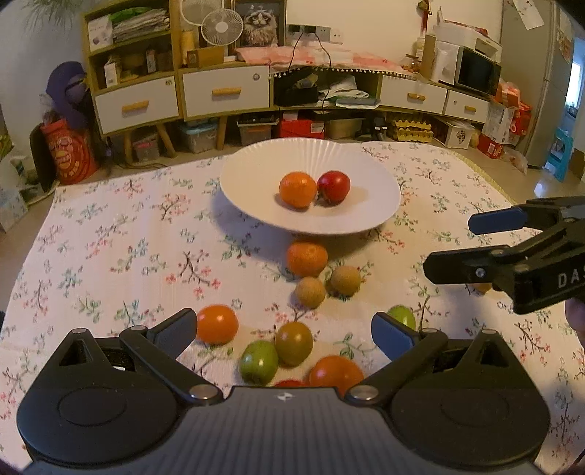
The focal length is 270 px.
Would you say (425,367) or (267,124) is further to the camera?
(267,124)

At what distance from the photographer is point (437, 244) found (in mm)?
284

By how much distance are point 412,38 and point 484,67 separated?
486 mm

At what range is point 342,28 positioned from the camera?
42.23 inches

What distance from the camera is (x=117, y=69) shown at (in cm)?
78.7

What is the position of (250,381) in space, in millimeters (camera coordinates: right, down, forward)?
(-23, 90, 171)

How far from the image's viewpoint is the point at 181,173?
38.2cm

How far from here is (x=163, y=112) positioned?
96.0cm

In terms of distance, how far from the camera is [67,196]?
34.3cm

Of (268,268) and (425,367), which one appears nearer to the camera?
(425,367)

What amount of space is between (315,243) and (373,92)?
124.2 centimetres

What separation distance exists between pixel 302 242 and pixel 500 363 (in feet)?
0.649

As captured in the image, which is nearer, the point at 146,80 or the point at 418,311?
the point at 418,311

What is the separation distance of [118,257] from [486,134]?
2.101 meters

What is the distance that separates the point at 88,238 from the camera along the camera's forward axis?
11.08 inches

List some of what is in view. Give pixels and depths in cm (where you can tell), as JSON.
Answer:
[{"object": "mandarin", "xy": [306, 258], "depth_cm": 23.7}, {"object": "white plate", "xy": [256, 205]}, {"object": "tabletop", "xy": [109, 234], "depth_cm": 28.6}]

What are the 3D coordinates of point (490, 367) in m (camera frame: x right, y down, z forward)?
(0.059, 0.033, 0.056)

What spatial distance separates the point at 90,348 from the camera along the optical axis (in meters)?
0.066
